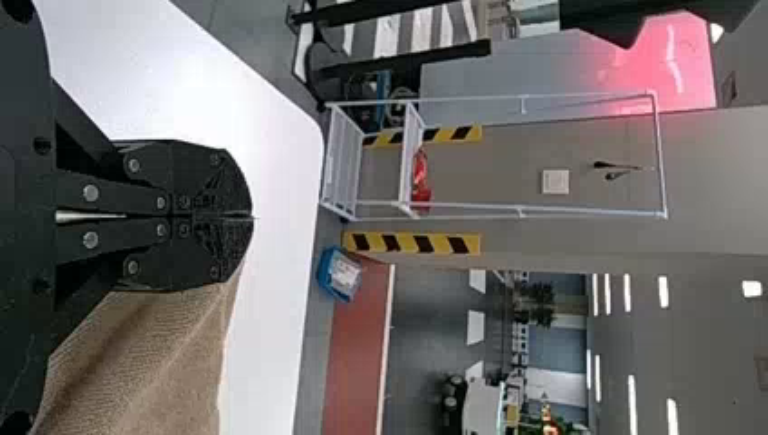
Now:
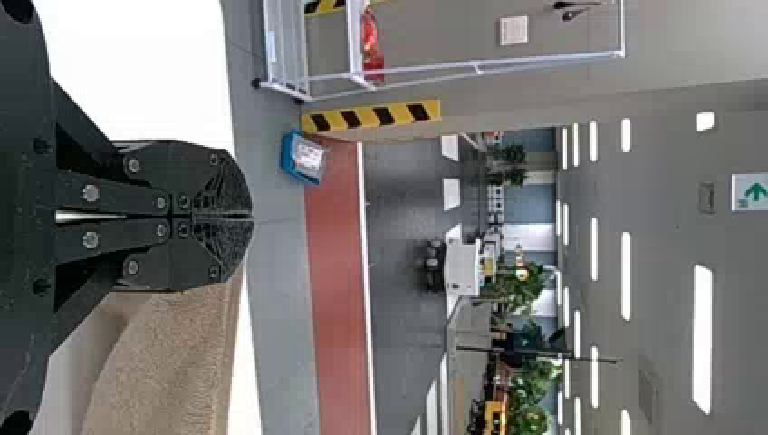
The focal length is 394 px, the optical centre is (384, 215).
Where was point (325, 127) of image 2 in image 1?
[364, 247]
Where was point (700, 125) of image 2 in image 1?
[746, 292]
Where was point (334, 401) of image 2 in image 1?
out of view
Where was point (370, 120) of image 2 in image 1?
[409, 246]
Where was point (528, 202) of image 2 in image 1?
[555, 346]
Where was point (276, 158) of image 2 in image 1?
[314, 270]
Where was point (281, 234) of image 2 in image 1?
[304, 349]
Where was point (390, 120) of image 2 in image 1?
[429, 249]
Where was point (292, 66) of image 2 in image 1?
[344, 189]
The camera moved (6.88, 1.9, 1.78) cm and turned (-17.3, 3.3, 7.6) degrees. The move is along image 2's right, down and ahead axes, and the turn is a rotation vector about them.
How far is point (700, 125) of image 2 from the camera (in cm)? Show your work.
In image 1: (746, 292)
Lens distortion: small
With the camera's turn undone = (746, 292) rotated by (17.3, -3.3, -7.6) degrees = (707, 126)
Shift in x = 707 − 700 = 7 px, too small to triangulate
Depth ≈ 324.9 cm
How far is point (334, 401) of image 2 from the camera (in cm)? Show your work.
In image 1: out of view, so can't triangulate
Depth ≈ 253.7 cm
